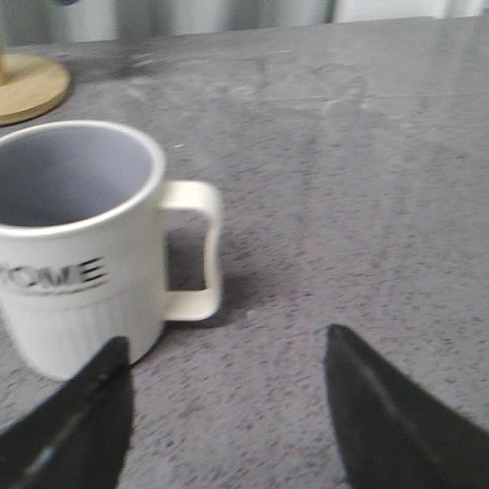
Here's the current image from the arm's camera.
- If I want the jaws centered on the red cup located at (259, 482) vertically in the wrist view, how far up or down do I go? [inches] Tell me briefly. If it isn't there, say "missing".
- missing
